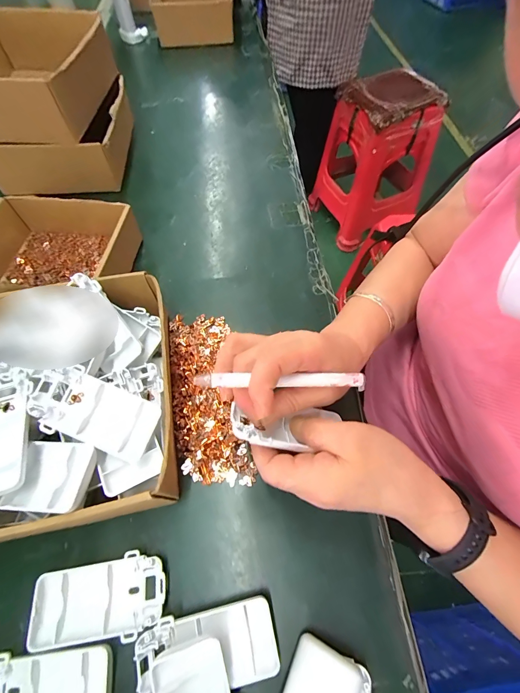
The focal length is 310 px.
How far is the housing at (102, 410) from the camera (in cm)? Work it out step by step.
Opposite edges: (30, 394), (148, 444)
Actual span: about 9.7 cm
Span in pixels = sqrt((148 - 30)^2 + (444 - 394)^2) = 128 px
Distance = focal length * actual span / span in pixels = 310 * 9.7 / 128 = 23.5 cm
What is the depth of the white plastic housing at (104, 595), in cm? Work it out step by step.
Opposite edges: (31, 607), (166, 592)
Actual span: about 10.2 cm
Span in pixels = sqrt((166 - 31)^2 + (607 - 592)^2) = 136 px
Distance = focal length * actual span / span in pixels = 310 * 10.2 / 136 = 23.2 cm
